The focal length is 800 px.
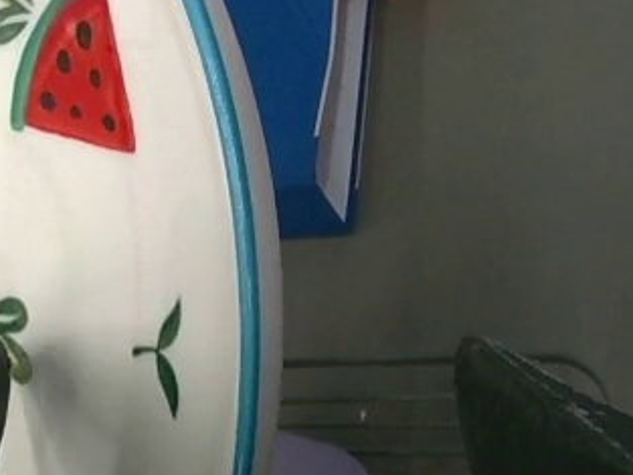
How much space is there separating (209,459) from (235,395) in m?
0.012

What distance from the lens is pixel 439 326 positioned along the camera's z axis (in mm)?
482

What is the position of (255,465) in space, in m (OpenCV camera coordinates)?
(-0.008, 0.031, 0.106)

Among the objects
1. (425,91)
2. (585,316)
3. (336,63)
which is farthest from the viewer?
(425,91)

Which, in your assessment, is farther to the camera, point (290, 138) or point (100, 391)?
point (290, 138)

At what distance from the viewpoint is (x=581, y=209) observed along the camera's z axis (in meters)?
0.481

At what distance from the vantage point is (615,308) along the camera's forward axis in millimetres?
448

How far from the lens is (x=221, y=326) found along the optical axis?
0.111 m

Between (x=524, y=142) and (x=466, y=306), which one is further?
(x=524, y=142)

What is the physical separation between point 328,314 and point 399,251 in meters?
0.061

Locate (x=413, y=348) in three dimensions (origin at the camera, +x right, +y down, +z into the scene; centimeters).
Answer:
(5.7, 6.7, 48.2)

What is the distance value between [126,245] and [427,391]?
364mm

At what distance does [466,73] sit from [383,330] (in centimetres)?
19.0

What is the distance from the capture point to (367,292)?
51.0 centimetres

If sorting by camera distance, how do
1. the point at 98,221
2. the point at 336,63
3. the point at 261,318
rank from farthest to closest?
the point at 336,63 > the point at 98,221 > the point at 261,318

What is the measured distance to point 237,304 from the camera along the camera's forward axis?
0.354 ft

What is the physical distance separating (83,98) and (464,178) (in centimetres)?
40.9

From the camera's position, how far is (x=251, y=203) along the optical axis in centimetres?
10.3

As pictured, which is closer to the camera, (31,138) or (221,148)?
(221,148)

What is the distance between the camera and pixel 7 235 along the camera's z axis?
0.488ft

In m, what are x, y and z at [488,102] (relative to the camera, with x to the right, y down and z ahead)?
(0.113, -0.090, 0.539)

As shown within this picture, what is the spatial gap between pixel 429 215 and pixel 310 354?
0.386ft

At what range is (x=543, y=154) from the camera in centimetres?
50.6
